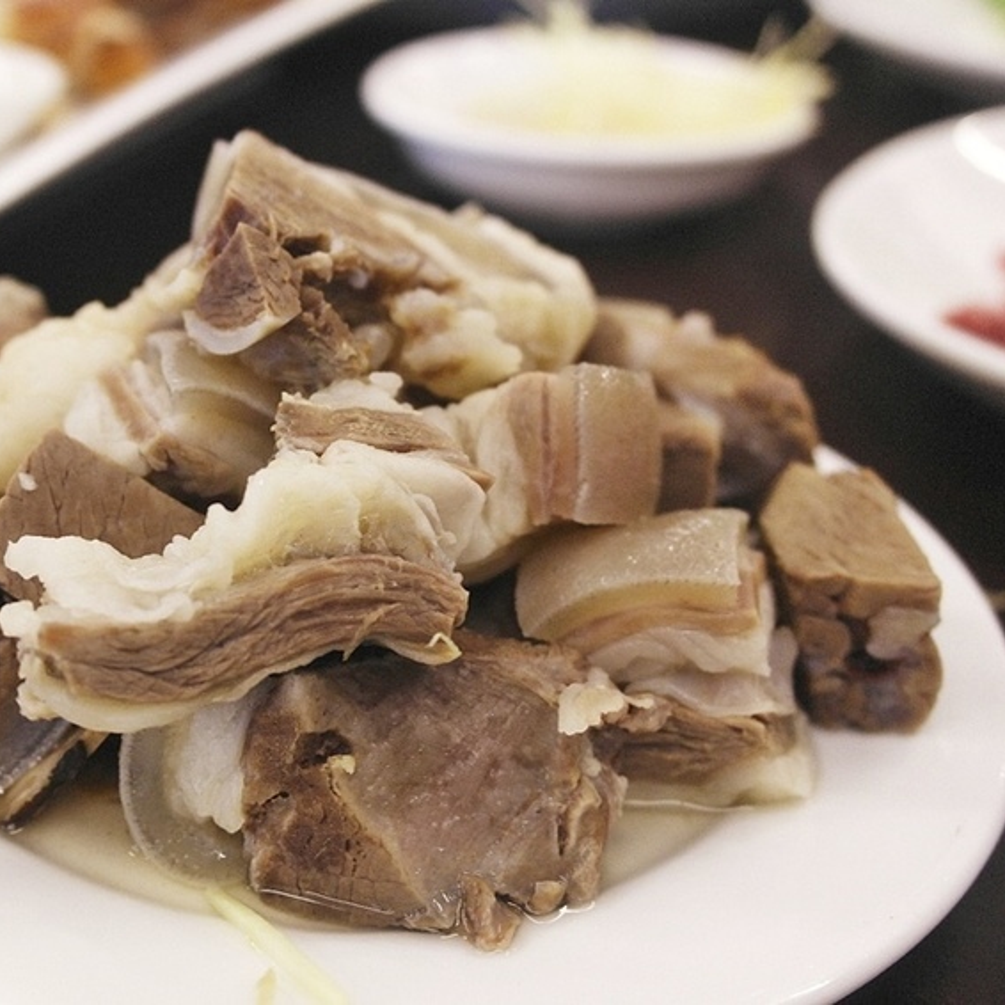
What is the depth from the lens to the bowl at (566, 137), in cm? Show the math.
Edges: (360, 98), (826, 98)
True size parallel to the image plane ~ 11.3 cm
Size in pixels = 826 - 360 = 466 px
Focal length ~ 1800 px
Depth = focal length * true size / size in pixels = 1800 * 11.3 / 466 = 43.6 cm
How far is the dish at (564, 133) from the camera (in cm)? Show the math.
Edges: (360, 83), (806, 142)
True size parallel to the image plane ~ 10.9 cm
Size in pixels = sqrt((806 - 360)**2 + (142 - 83)**2) = 450 px
Depth = focal length * true size / size in pixels = 1800 * 10.9 / 450 = 43.6 cm
